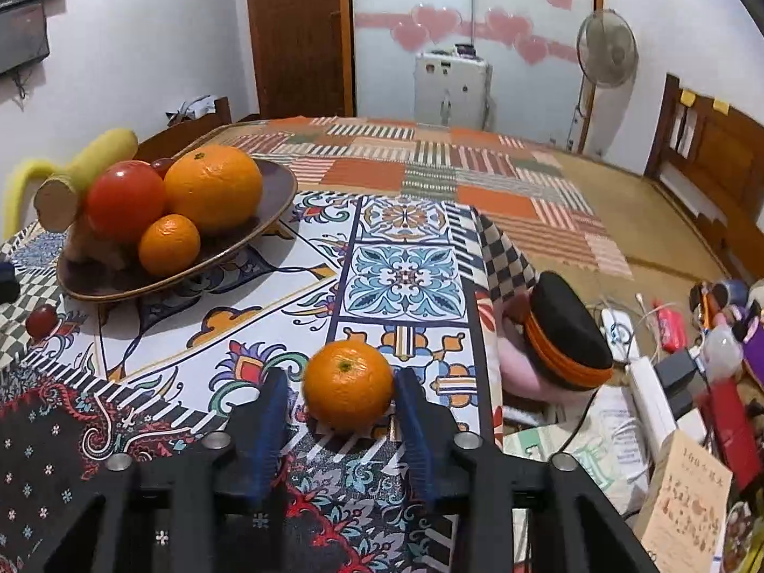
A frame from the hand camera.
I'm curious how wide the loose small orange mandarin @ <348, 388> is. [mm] roughly 33 millimeters
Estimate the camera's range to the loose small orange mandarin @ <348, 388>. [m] roughly 0.108 meters
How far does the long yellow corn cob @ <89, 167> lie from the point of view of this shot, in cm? roughly 14.6 centimeters
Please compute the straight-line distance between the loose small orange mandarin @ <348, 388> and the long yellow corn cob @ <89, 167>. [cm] roughly 19.0 centimeters
